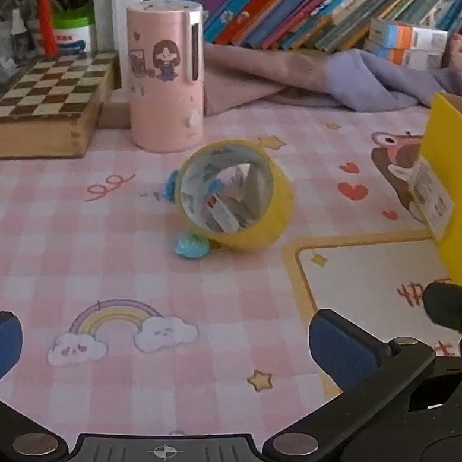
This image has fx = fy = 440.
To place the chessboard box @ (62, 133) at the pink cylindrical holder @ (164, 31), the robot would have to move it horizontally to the right in the image.
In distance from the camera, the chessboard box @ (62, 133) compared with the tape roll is farther.
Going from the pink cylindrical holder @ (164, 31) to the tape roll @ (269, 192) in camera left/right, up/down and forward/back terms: 8.0 cm to the right, 16.9 cm down and 10.4 cm back.
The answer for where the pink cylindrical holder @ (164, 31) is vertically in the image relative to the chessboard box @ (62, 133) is up.
